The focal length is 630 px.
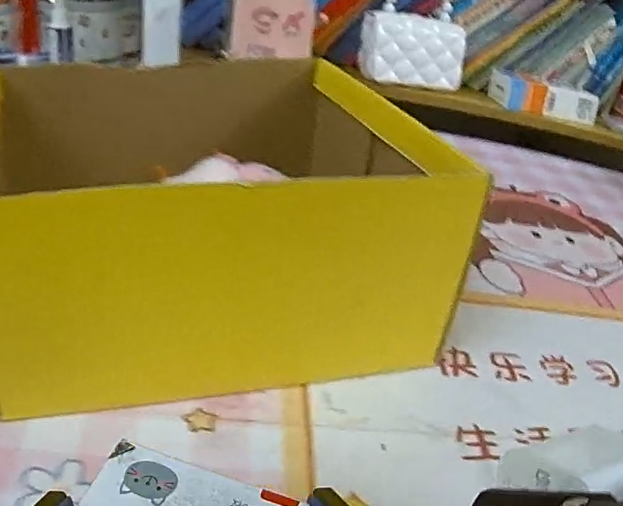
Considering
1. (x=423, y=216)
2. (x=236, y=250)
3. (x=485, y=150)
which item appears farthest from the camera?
(x=485, y=150)

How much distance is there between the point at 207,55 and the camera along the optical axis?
0.74 meters

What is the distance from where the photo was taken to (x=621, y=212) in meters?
0.64

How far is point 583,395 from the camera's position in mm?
352

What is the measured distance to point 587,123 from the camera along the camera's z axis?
0.78 m

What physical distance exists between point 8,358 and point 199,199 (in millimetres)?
107

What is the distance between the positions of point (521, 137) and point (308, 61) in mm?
430

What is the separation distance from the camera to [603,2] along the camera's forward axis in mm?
802

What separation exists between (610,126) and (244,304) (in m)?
0.71

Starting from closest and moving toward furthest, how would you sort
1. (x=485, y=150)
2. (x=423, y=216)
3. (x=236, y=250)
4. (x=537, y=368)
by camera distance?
(x=236, y=250)
(x=423, y=216)
(x=537, y=368)
(x=485, y=150)

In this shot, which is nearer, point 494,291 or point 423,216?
point 423,216

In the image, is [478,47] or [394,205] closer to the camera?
[394,205]

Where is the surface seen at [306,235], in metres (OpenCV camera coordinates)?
(-0.002, -0.007, 0.270)

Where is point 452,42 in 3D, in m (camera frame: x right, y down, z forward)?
(0.175, -0.254, 0.722)

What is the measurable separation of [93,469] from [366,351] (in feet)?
0.49

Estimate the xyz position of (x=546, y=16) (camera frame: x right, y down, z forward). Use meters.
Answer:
(0.314, -0.313, 0.752)

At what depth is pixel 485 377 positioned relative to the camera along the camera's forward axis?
0.35m

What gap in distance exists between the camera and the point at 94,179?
43.2 cm

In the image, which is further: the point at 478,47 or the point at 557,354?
the point at 478,47

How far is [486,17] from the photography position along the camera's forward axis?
0.76m

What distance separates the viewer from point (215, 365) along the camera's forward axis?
290 mm

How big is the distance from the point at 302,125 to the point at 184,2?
0.36 m

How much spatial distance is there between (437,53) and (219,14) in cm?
26.4
